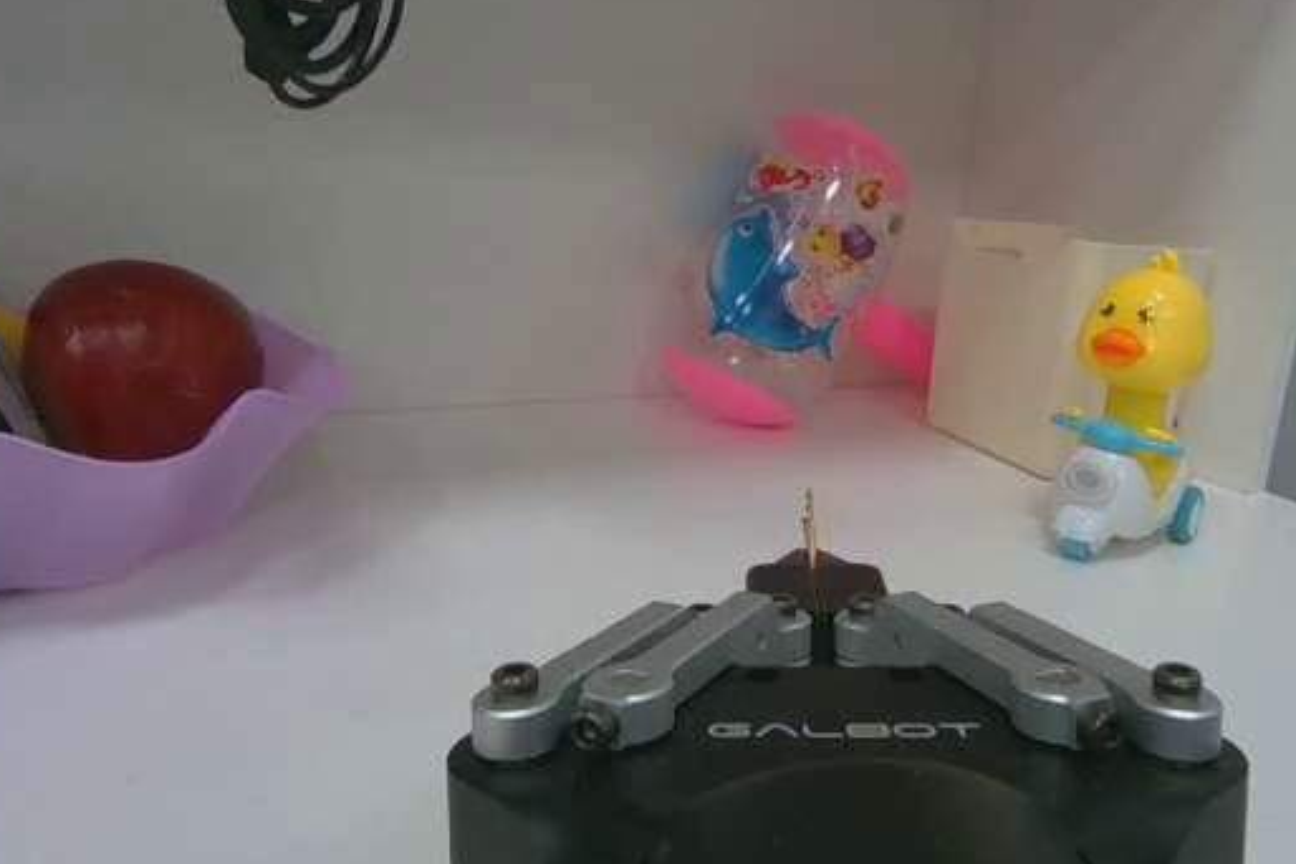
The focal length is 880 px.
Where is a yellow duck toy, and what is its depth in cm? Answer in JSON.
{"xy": [1145, 327], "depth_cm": 41.7}
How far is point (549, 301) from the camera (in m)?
0.523
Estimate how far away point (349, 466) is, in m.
0.411
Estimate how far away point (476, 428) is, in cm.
47.8
